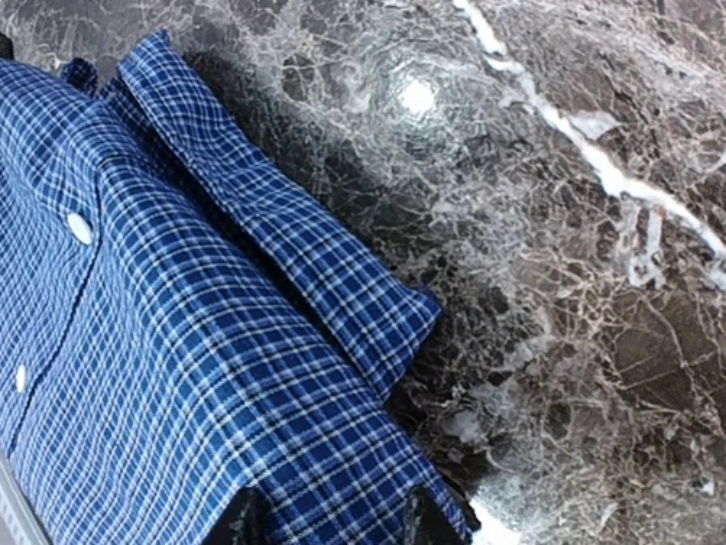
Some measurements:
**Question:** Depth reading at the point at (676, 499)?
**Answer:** Approximately 11.4cm

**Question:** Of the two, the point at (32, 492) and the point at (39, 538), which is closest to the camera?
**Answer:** The point at (32, 492)

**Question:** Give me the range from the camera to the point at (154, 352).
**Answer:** Approximately 11.6cm

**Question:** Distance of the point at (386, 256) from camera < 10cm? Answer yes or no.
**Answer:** No

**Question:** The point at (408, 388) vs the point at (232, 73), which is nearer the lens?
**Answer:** The point at (408, 388)

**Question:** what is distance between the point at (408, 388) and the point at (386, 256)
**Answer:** Approximately 4.2cm

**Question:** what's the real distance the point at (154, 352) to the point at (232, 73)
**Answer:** Approximately 12.2cm

